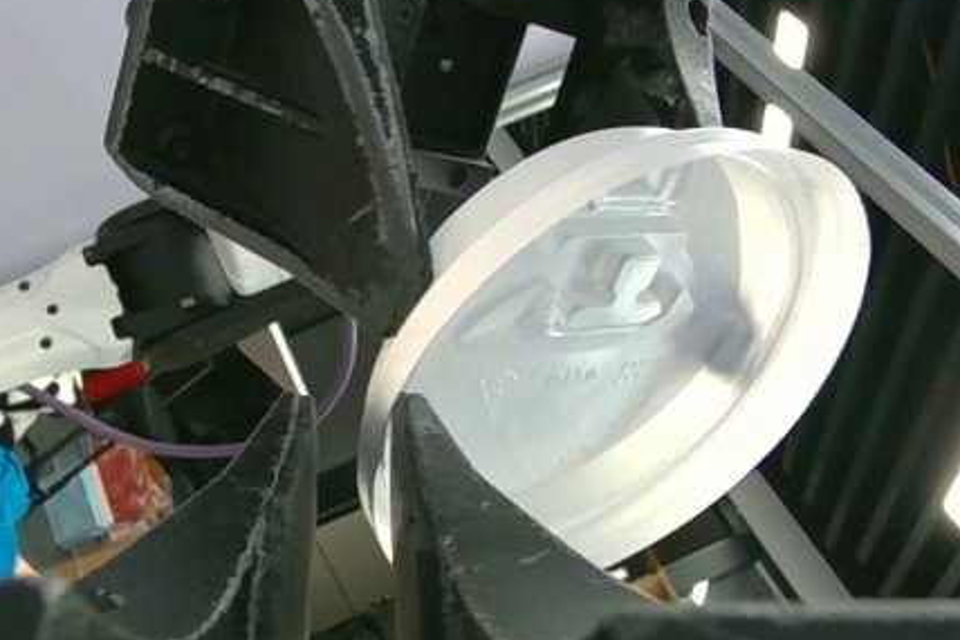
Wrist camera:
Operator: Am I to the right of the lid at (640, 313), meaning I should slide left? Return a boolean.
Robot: False
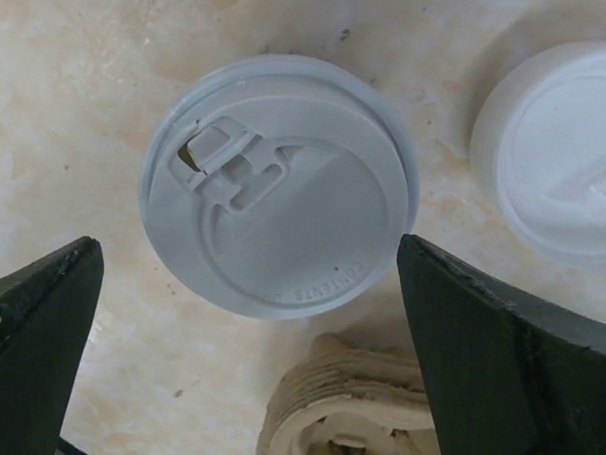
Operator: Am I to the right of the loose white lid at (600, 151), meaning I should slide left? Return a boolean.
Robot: False
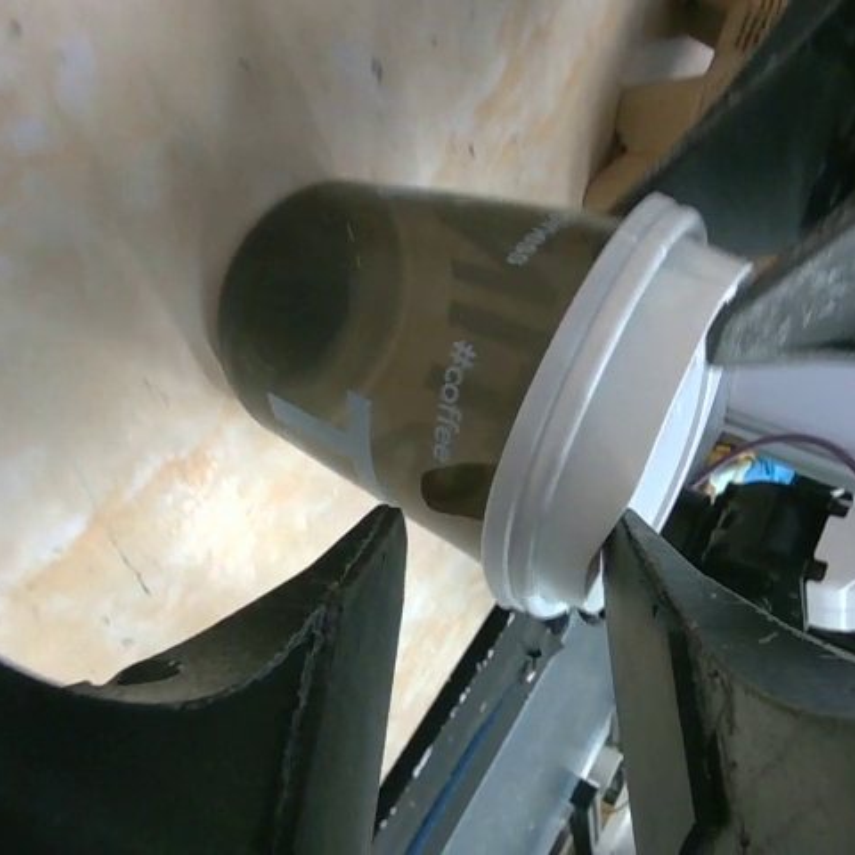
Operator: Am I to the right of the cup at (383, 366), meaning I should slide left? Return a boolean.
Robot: True
